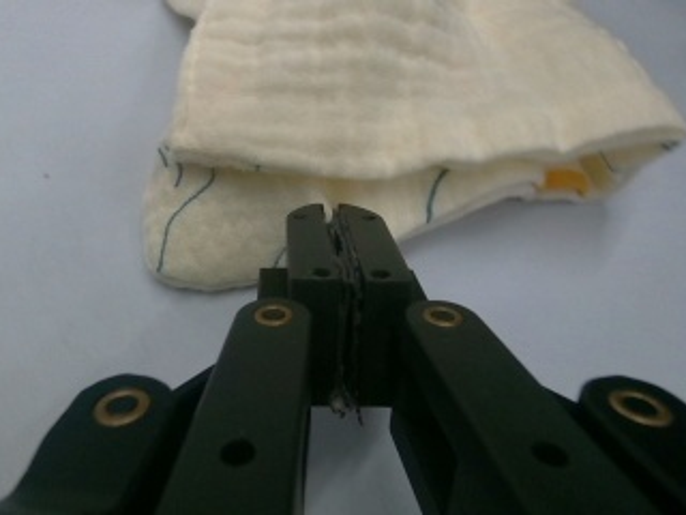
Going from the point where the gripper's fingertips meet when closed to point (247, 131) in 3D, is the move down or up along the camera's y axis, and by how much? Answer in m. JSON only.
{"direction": "up", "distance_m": 0.028}

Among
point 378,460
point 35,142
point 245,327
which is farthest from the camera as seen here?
point 35,142

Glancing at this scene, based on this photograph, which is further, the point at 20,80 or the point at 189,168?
the point at 20,80

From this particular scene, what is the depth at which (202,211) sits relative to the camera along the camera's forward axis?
96 millimetres

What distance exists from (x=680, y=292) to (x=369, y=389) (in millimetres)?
97

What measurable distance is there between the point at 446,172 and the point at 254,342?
2.51 inches

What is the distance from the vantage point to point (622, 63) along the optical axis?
113mm

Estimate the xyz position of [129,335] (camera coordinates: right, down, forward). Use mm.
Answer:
(-47, 17, 98)

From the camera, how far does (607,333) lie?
0.387 feet

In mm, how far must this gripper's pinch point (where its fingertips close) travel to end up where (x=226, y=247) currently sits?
29

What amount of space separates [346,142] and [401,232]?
0.079ft

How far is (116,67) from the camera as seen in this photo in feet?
0.44

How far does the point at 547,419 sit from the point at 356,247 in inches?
1.60

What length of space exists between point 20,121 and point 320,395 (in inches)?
4.42

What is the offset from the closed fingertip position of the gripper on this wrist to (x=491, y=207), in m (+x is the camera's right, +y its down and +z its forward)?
(0.040, -0.016, 0.017)

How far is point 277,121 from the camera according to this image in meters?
0.10

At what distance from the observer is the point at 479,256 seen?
0.400ft

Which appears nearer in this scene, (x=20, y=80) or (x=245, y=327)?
(x=245, y=327)

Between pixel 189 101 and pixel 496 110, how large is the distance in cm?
6.7

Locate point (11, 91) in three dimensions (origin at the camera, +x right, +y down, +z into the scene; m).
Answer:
(-0.095, -0.048, 0.124)

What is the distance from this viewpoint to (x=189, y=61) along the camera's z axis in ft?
0.31

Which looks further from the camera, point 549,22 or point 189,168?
point 549,22

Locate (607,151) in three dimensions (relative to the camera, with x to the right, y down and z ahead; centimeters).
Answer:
(6.2, -2.5, 11.6)

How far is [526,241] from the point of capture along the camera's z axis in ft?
0.41

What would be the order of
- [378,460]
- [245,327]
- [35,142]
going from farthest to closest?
1. [35,142]
2. [378,460]
3. [245,327]

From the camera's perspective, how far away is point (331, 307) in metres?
0.07

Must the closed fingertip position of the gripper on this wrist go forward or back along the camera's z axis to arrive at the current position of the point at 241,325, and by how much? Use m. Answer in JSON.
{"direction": "back", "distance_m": 0.046}
